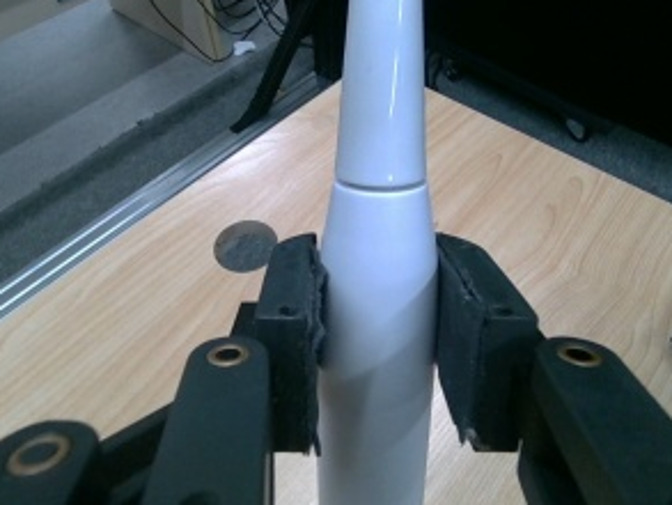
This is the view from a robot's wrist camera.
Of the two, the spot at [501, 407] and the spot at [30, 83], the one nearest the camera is the spot at [501, 407].
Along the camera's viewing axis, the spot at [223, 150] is 1.29 meters out.
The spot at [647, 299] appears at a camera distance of 0.35 meters.
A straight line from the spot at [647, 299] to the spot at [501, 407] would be 0.33 meters long.
